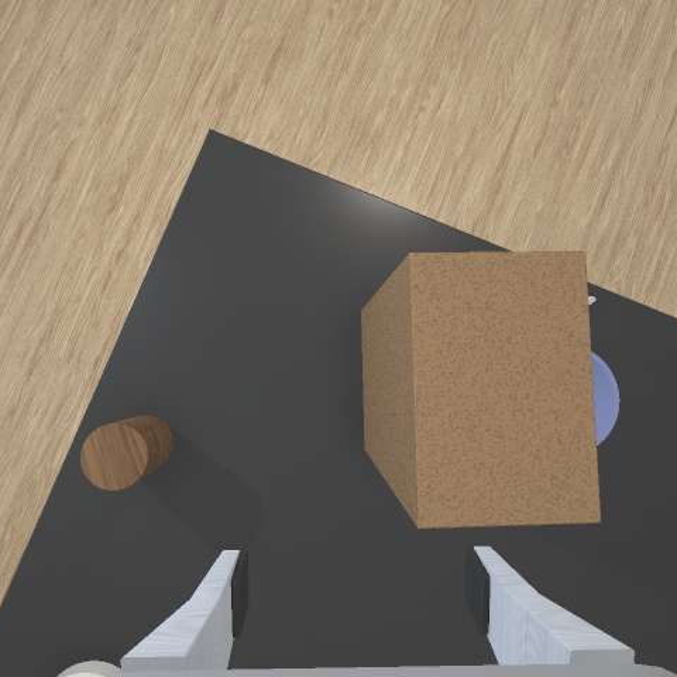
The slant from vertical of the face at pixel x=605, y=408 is 41 deg.
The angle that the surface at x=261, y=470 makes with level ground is 0 deg.
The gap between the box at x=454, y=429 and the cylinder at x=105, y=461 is 18 centimetres.
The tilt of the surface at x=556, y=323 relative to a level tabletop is 0 deg.
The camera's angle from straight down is 5 deg.
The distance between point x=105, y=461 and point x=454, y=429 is 28 centimetres.
